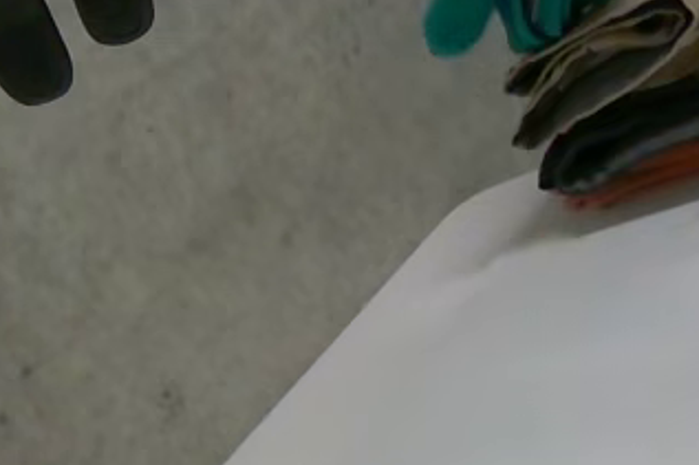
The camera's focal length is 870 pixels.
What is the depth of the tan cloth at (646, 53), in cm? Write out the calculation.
True span ≈ 6.9 cm
Endpoints: (605, 2), (669, 81)
Span in the image = sqrt((669 - 605)^2 + (81 - 2)^2) = 102 px
Distance from the camera = focal length * true span / span in the image = 870 * 6.9 / 102 = 58.9 cm
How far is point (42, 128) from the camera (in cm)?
70.8
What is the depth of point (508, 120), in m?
1.120
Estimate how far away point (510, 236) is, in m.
0.788
